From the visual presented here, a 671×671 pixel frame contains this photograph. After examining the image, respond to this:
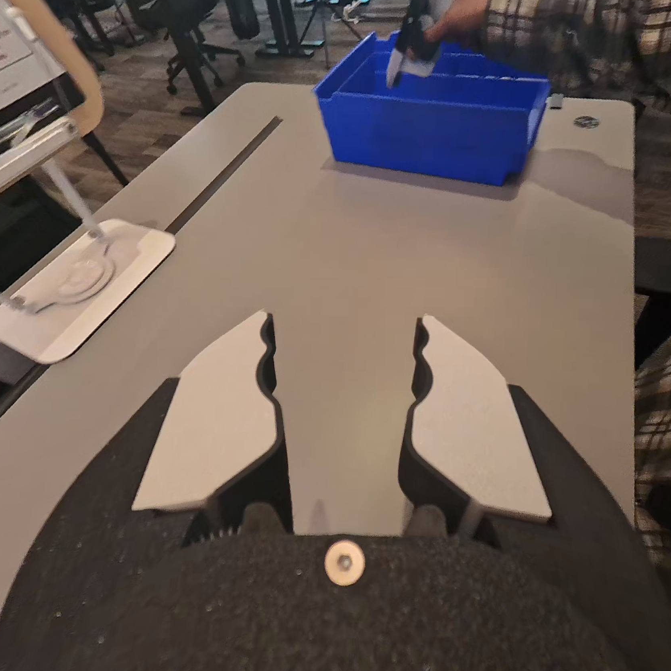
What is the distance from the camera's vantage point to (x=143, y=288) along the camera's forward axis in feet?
1.44

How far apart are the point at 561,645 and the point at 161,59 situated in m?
4.47

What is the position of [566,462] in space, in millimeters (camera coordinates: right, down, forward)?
(50, 28, 68)

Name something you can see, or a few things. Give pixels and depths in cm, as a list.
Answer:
- grey table (380, 247): 41.4 cm
- blue box (421, 135): 42.9 cm
- plaid sleeve (588, 18): 31.4 cm

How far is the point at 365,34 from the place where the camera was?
9.265 feet

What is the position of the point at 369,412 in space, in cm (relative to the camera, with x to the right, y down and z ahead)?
(3.2, 7.2, 30.0)

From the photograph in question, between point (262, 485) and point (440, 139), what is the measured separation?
1.583 ft

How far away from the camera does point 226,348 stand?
103 mm

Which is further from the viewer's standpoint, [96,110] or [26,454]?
[96,110]

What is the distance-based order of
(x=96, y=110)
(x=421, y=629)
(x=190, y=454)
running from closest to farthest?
(x=421, y=629) < (x=190, y=454) < (x=96, y=110)

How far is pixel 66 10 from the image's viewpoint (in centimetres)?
305.6

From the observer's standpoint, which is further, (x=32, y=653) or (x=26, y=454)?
(x=26, y=454)

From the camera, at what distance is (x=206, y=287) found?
421 mm

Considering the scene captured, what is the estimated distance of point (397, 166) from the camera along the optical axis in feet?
1.60

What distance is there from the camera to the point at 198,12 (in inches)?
80.19

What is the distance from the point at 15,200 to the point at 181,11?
1747 millimetres

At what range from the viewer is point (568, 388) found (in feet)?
0.93

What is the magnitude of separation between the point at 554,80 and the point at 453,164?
13.1 centimetres
